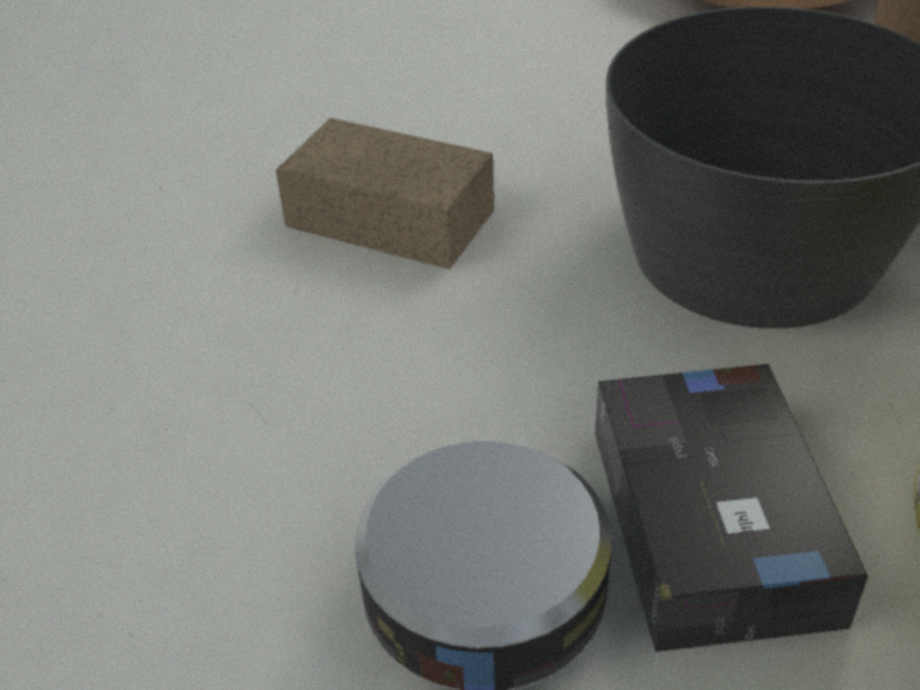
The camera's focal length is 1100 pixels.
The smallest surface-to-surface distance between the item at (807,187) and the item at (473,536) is 12 centimeters.
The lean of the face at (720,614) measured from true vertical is 0 degrees.
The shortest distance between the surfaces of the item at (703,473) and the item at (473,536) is 1 centimeter.
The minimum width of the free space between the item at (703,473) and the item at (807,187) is 5 centimeters.
